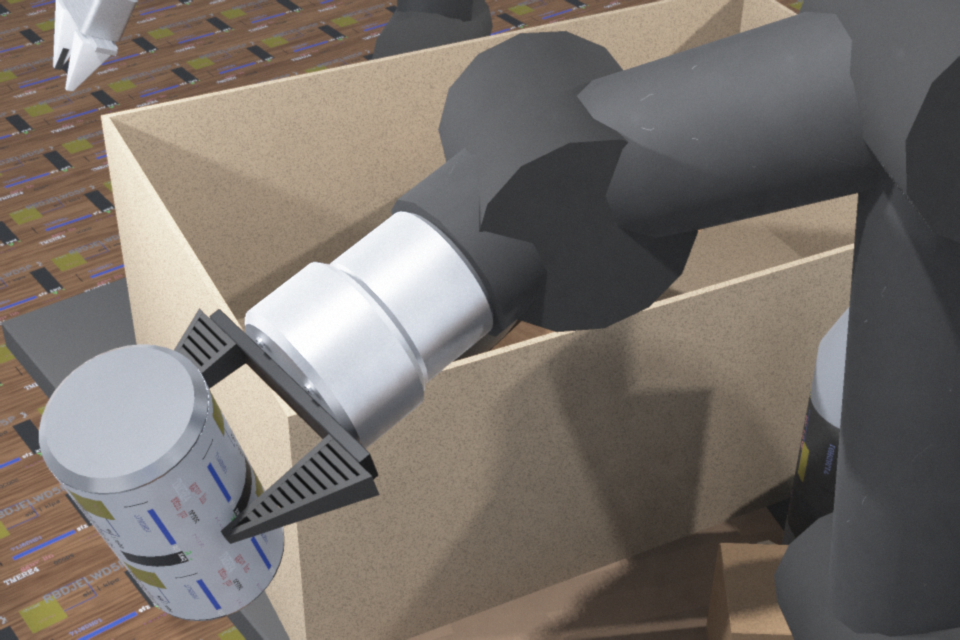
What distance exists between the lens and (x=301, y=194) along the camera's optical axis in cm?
122.7

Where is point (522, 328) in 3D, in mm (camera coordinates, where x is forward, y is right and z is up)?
(980, 29, -6)

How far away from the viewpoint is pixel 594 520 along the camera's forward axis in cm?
100.1

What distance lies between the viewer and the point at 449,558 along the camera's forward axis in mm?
952

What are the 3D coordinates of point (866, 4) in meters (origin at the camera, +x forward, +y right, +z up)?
(0.530, 0.141, 0.115)

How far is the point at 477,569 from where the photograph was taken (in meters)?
0.972

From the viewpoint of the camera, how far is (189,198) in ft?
3.869

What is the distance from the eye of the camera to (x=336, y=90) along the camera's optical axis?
3.899 feet

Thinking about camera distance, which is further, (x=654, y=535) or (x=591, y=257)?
(x=654, y=535)

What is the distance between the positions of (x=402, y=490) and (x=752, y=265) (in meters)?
0.562

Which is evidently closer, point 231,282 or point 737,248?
point 231,282

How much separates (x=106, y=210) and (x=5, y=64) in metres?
0.818

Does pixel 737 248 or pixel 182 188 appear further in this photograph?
pixel 737 248

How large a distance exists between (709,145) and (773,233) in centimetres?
83.8

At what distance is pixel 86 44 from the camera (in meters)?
1.380

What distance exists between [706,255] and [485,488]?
50.4 cm

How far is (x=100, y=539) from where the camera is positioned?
235.7 cm
